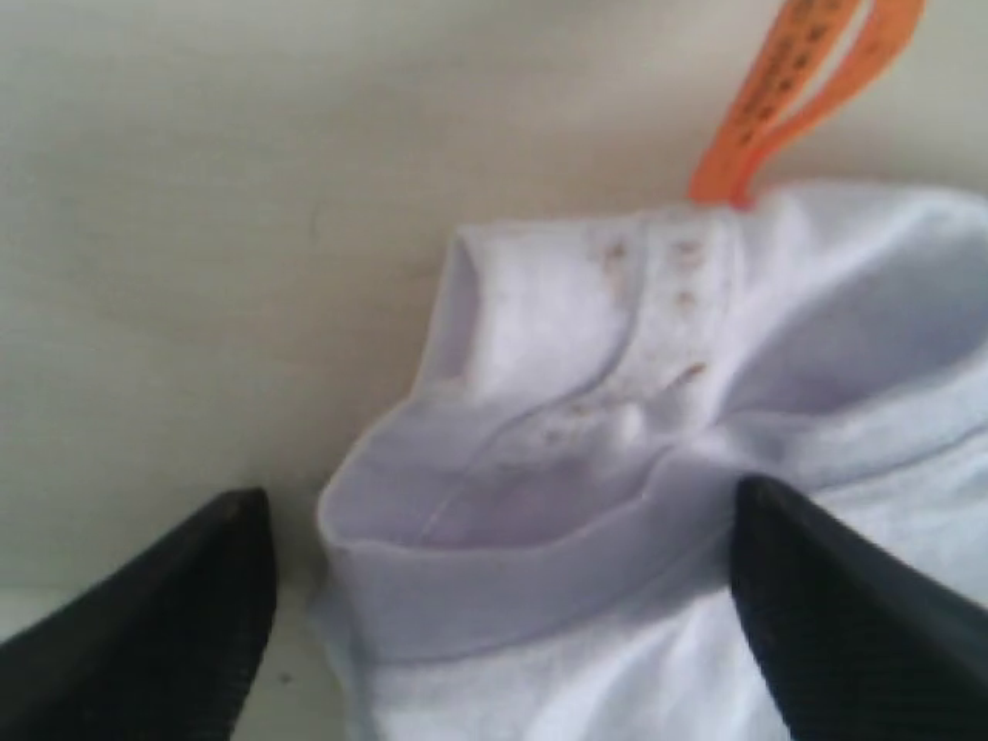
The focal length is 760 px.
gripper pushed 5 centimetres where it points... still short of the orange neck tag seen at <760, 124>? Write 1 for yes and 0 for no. 0
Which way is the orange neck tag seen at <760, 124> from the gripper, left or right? right
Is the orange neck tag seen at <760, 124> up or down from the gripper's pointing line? up
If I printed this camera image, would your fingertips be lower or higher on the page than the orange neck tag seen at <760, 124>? lower
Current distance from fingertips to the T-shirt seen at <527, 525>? 0.008 metres
